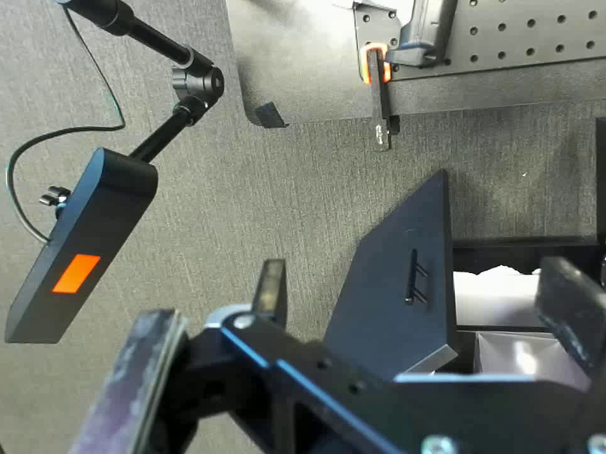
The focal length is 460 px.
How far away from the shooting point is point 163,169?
1507 mm

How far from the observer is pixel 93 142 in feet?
5.059

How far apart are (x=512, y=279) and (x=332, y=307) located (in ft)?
2.003

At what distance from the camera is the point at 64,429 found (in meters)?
2.231

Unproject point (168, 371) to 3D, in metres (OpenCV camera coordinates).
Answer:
(-0.029, 0.032, 0.103)

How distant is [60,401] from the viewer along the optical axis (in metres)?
2.150

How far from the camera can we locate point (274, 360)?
0.097m

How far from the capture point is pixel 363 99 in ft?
1.871

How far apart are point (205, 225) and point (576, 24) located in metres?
1.256

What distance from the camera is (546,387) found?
93 millimetres

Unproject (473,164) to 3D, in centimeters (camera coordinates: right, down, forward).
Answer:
(46.1, -16.9, 122.7)

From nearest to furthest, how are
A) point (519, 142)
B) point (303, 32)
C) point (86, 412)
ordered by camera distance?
point (303, 32), point (519, 142), point (86, 412)

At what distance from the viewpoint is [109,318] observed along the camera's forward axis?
6.054 ft

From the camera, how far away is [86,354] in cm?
197.0

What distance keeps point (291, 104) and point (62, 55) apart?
115.2 centimetres

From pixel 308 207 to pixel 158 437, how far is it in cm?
133.6

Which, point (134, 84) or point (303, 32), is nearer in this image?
point (303, 32)

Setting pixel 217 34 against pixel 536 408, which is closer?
pixel 536 408

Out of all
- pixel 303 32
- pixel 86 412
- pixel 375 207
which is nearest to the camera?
pixel 303 32

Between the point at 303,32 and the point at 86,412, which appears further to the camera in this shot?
the point at 86,412

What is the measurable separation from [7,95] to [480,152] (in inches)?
58.15

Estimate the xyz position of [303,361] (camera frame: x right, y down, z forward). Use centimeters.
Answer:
(0.0, 2.7, 9.4)

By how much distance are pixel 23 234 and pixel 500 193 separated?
65.99 inches
